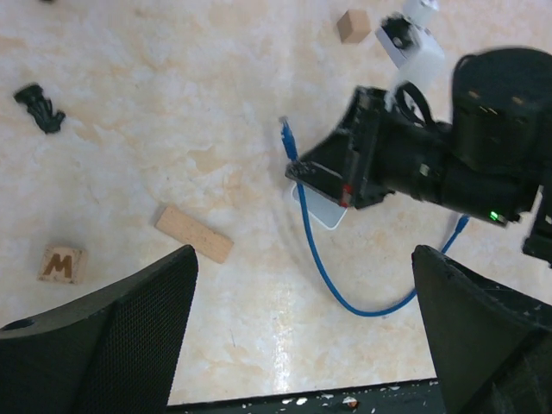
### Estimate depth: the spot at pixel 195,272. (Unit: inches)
~5.8 in

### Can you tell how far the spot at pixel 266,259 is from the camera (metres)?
~0.412 m

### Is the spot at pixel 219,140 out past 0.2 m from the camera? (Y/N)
Y

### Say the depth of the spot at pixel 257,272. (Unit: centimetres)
~40.5 cm

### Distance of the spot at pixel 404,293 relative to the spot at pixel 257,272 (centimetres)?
~20.0 cm

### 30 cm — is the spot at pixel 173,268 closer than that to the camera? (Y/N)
Y

